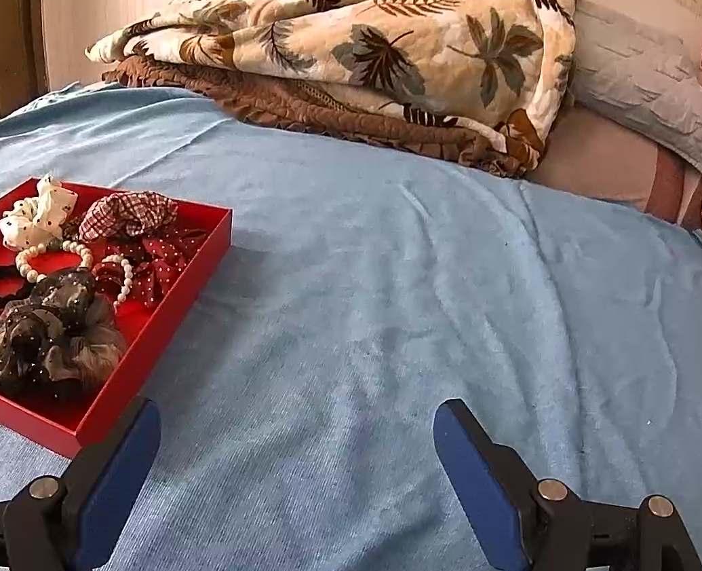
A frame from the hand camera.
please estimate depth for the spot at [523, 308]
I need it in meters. 0.349m
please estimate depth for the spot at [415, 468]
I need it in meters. 0.209m
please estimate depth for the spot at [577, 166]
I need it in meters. 0.634m
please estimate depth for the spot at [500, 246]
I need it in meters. 0.432m
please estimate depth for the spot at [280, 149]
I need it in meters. 0.554m
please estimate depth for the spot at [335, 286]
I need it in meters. 0.332m
